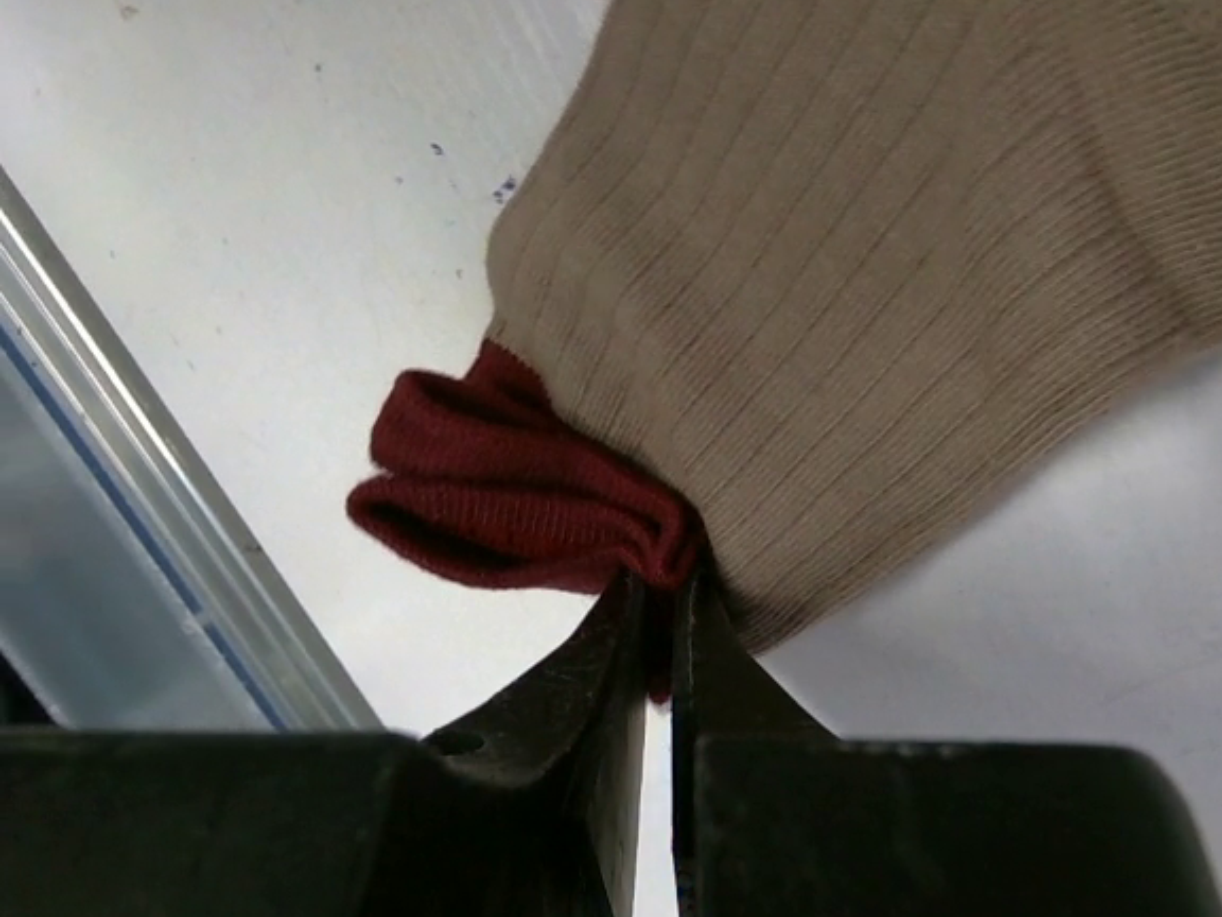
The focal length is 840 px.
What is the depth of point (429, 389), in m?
0.142
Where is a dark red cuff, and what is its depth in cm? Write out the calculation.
Position in the image: (510, 489)
Edges: (384, 405), (618, 570)
Size in pixels = √((618 - 384)² + (570 - 405)²) = 286 px
True size ≈ 4.8 cm
Distance from the camera = focal length · true size / size in pixels = 840 · 4.8 / 286 = 14.1 cm
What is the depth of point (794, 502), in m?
0.121
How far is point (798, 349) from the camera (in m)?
0.116
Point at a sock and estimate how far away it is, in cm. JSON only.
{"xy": [934, 277], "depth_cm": 10.3}
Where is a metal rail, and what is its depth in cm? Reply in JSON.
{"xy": [149, 468], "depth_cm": 28.6}
